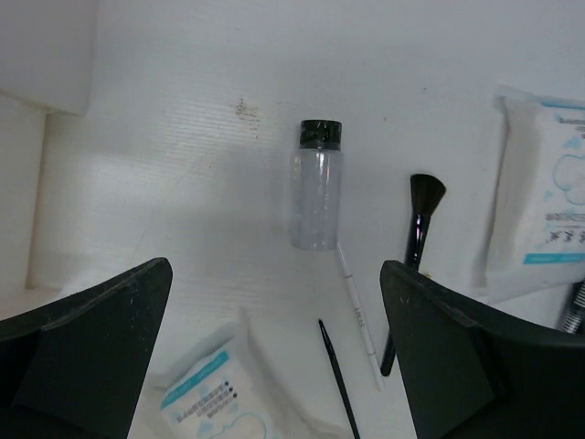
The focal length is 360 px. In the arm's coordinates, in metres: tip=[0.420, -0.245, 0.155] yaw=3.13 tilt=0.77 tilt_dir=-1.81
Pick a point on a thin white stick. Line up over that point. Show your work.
Thin white stick: pixel (358, 311)
Spot straight below the gripper: (247, 225)
Error right in the picture ~ 0.091 m
Error up in the picture ~ -0.074 m
Picture right, in the arm's axes = (cos(yaw), sin(yaw)) = (cos(3.13), sin(3.13)) = (-1.000, 0.012)
Picture up, in the arm's axes = (-sin(yaw), cos(yaw)) = (-0.012, -1.000)
Move = error right * picture right + error up * picture up = 0.091 * (-1.000, 0.012) + (-0.074) * (-0.012, -1.000) = (-0.090, 0.075) m
Goal = tip + move = (0.420, -0.245) + (-0.090, 0.075) = (0.330, -0.170) m
Distance to move = sqrt((-0.090)**2 + 0.075**2) = 0.117 m
Lined up before the move (within 0.02 m)? 0.117 >= 0.02, so no
